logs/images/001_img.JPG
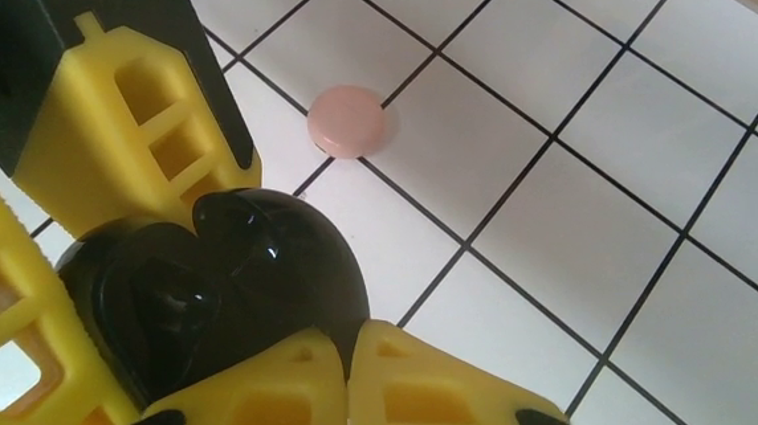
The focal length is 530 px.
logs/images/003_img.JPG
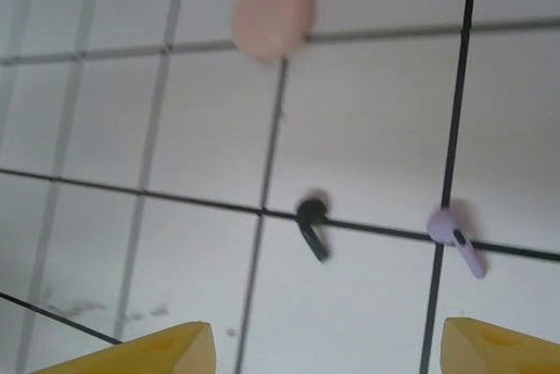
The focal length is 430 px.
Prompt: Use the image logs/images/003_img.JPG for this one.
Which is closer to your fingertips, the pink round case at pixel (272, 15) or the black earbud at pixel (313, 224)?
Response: black earbud

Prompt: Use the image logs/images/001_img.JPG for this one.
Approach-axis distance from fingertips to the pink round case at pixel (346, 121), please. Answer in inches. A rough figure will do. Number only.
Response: 9

